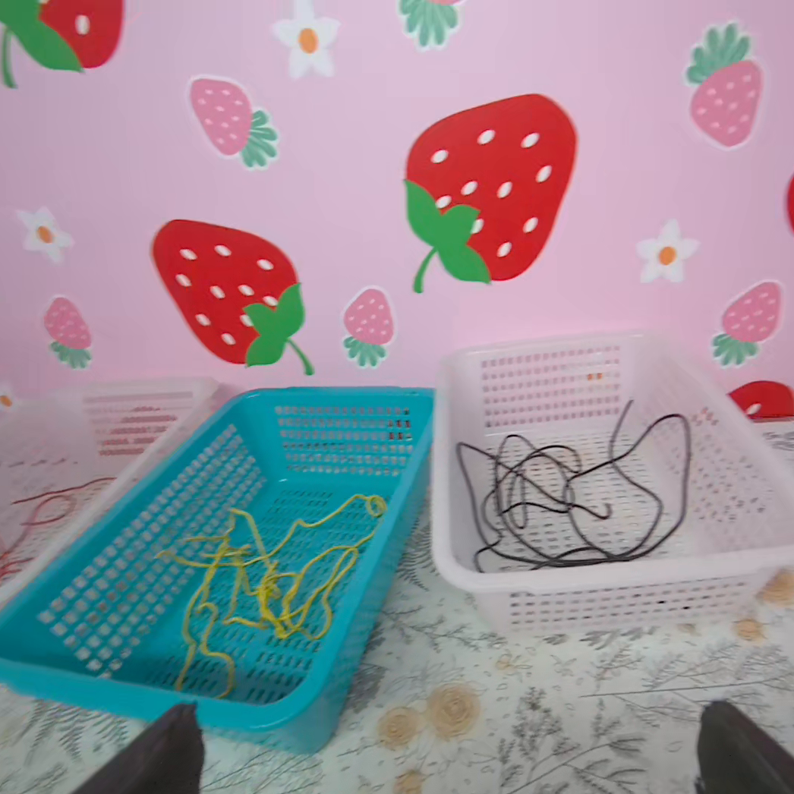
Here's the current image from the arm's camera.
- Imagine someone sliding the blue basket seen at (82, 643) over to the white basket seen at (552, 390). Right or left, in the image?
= right
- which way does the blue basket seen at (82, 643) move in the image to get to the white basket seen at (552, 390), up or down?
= up
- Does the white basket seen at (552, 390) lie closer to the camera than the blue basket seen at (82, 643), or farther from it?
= farther
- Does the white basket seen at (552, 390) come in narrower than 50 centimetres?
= Yes
